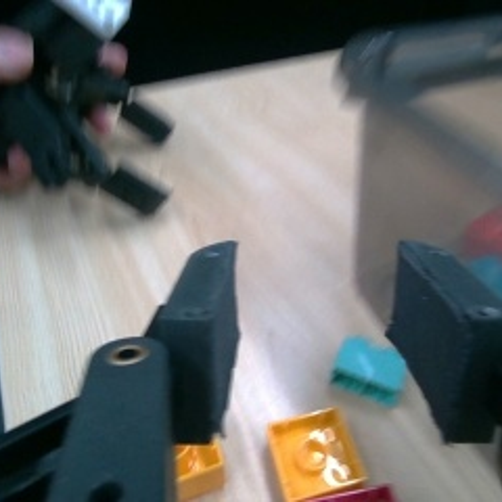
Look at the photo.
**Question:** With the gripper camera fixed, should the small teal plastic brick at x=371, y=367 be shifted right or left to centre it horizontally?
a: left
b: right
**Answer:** a: left

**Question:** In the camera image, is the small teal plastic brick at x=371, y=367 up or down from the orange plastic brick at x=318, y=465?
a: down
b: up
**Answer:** b: up

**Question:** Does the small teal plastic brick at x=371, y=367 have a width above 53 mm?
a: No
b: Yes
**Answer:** a: No

